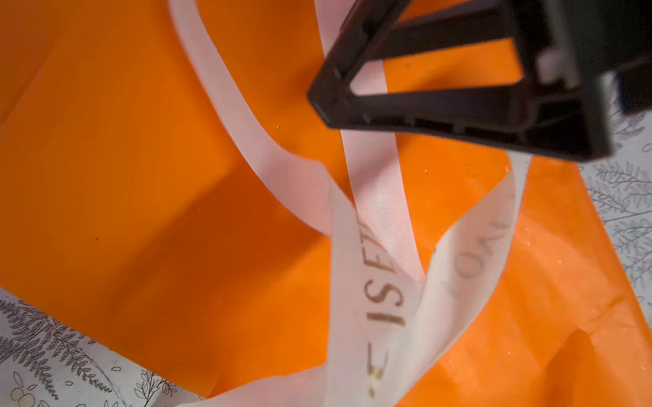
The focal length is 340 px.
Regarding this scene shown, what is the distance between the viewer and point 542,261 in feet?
0.57

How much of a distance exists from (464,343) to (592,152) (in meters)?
0.12

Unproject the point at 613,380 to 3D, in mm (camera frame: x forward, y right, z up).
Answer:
(168, 145, -84)

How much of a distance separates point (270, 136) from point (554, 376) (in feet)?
0.59

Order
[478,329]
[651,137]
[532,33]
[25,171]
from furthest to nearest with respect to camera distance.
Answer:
[651,137]
[478,329]
[25,171]
[532,33]

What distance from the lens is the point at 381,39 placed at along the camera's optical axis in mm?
92

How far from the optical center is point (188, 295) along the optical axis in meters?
0.14

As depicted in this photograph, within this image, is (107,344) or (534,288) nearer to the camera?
(107,344)

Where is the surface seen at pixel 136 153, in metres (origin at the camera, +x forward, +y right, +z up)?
(0.140, -0.081, 0.019)

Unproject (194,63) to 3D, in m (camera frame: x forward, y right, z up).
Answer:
(0.147, -0.056, 0.055)

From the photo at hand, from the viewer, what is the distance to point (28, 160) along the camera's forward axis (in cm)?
13.1

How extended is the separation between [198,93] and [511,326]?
0.18 meters

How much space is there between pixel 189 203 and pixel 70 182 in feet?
0.16

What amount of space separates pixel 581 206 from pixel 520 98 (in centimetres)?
12.8

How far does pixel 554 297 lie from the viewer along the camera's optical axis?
0.562 ft

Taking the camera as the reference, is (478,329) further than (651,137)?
No

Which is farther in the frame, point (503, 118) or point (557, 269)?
point (557, 269)

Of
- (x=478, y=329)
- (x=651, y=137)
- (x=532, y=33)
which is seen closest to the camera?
(x=532, y=33)

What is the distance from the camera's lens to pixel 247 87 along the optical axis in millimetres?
155

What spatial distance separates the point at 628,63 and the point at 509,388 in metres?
0.15

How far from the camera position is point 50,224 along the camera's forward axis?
0.430ft

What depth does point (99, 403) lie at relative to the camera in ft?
0.54

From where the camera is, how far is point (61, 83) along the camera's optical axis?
136mm
